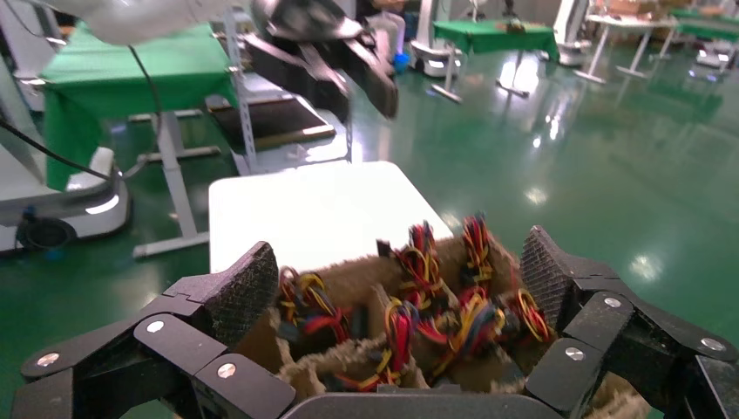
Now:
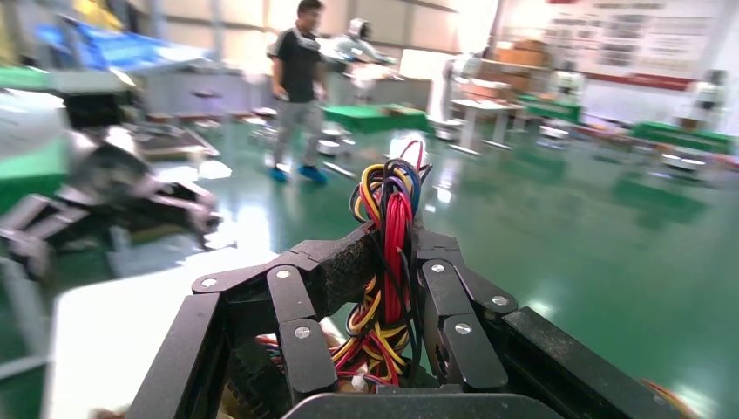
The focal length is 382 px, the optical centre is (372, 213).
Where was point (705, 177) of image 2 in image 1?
out of view
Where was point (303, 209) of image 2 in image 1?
[410, 133]
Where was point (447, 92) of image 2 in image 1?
[577, 8]
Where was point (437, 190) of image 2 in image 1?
[551, 124]
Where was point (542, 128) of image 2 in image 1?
[695, 54]
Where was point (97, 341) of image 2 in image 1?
[244, 226]
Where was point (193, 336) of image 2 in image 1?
on the gripper
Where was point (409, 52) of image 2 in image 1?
out of view
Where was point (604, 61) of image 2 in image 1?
out of view
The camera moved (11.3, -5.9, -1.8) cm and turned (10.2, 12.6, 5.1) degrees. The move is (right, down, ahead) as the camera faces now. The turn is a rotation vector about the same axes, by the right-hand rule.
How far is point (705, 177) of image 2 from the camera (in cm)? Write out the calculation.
In image 1: out of view, so can't triangulate
Depth ≈ 399.0 cm
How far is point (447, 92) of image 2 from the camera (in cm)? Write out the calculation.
In image 1: (577, 8)
Lens distortion: small
Without the rotation = (577, 8) rotated by (-10.2, -12.6, -5.1) degrees = (455, 90)
Disparity in x = 455 - 447 = 8 px, too small to triangulate
Depth ≈ 492.0 cm
